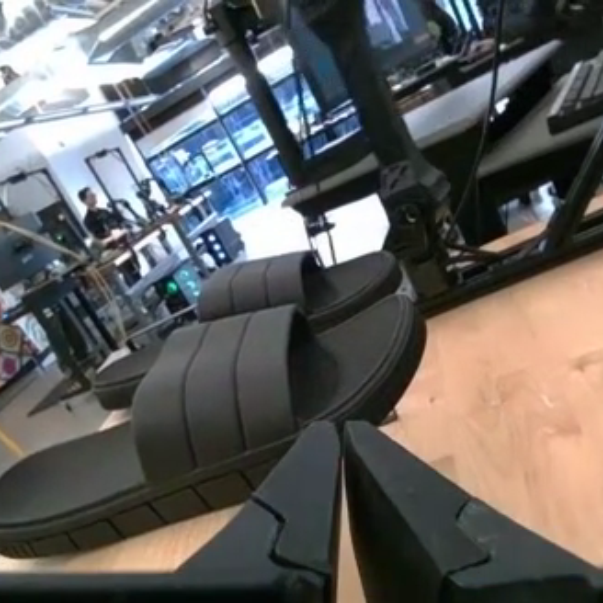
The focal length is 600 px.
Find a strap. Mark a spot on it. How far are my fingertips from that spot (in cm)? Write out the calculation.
Where the fingertips would meet: at (334, 441), depth ≈ 11.0 cm
Strap: at (210, 410), depth ≈ 26.9 cm
Forward = object depth − fingertip depth = 26.9 − 11.0 = 15.9 cm
Right of the fingertips ≈ -4.1 cm
Down from the fingertips ≈ 1.4 cm
Total distance = √(forward² + right² + down²) = √(15.9² + (-4.1)² + 1.4²) = 16.5 cm
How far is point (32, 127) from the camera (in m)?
5.353
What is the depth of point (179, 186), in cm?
524.1
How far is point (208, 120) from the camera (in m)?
5.293
